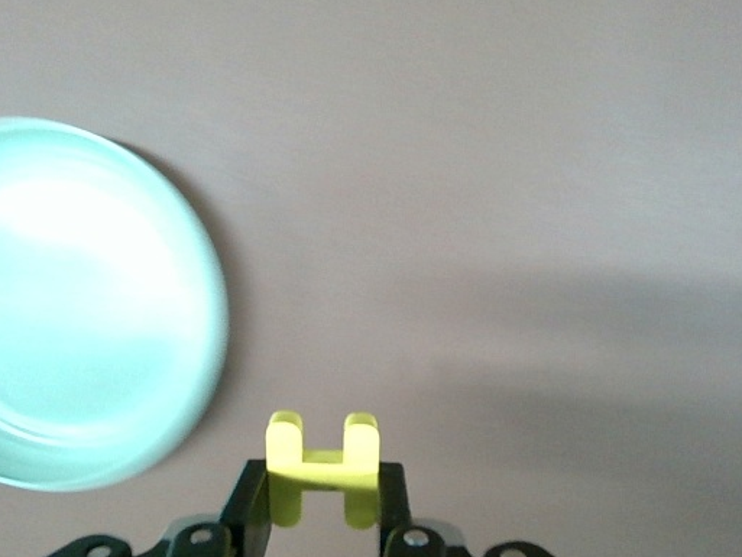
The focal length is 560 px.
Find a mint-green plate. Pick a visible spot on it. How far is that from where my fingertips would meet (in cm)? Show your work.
Where the fingertips would meet: at (322, 510), depth ≈ 16.4 cm
Mint-green plate: at (58, 300), depth ≈ 31.6 cm
Forward = object depth − fingertip depth = 31.6 − 16.4 = 15.2 cm
Right of the fingertips ≈ -15.9 cm
Down from the fingertips ≈ -6.1 cm
Total distance = √(forward² + right² + down²) = √(15.2² + (-15.9)² + (-6.1)²) = 22.8 cm
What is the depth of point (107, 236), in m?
0.31
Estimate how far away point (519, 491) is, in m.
0.32
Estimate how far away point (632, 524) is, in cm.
32.4
